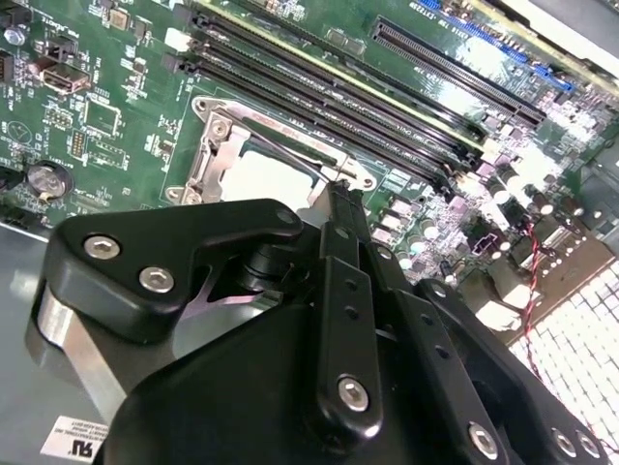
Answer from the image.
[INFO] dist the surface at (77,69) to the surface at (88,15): 26 mm
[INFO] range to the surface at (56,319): 73 mm
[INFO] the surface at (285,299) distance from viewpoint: 110 mm
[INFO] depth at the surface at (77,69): 181 mm
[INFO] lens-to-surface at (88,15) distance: 168 mm
